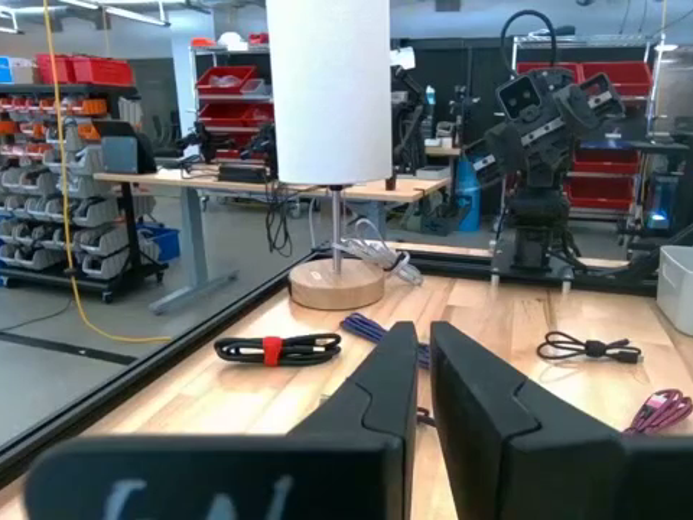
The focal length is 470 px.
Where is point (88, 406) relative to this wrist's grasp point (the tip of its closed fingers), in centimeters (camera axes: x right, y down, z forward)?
(-24.2, 10.8, 31.2)

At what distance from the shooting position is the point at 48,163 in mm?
2731

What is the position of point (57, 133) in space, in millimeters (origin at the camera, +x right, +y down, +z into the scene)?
(-1571, -689, 2659)

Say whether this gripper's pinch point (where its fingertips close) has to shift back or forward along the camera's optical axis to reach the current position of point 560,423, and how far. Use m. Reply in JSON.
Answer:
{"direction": "back", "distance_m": 0.049}

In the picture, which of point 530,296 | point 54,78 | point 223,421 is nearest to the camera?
point 223,421

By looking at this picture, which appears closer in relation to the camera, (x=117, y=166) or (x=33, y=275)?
(x=117, y=166)

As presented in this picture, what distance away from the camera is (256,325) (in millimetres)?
600

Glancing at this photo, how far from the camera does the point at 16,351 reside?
7.437 ft

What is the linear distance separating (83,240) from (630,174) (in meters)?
4.16

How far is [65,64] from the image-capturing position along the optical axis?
2575 mm

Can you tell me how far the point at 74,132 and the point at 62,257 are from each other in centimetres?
80.6

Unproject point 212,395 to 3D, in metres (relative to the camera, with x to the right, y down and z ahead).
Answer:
(-0.126, 0.128, 0.452)

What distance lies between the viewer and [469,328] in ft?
1.88

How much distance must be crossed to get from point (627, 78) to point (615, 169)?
0.79 m

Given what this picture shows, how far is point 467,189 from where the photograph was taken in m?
3.92

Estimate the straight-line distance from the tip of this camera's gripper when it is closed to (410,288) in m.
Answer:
0.61

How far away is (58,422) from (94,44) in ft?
17.97

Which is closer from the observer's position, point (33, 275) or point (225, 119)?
point (33, 275)

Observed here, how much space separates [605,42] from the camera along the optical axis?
13.428 ft

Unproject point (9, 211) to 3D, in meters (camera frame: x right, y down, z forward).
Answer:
(-2.008, -0.289, 2.933)

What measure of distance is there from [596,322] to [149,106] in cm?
527.3

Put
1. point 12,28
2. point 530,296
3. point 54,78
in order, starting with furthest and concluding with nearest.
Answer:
point 12,28, point 54,78, point 530,296

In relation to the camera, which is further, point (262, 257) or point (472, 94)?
point (472, 94)

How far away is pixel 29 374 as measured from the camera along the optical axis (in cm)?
206.9

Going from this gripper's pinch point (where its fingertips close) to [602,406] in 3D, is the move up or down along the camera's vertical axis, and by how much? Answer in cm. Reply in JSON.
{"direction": "down", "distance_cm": 11.5}

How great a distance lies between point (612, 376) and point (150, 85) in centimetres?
542.5

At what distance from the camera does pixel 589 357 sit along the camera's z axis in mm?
497
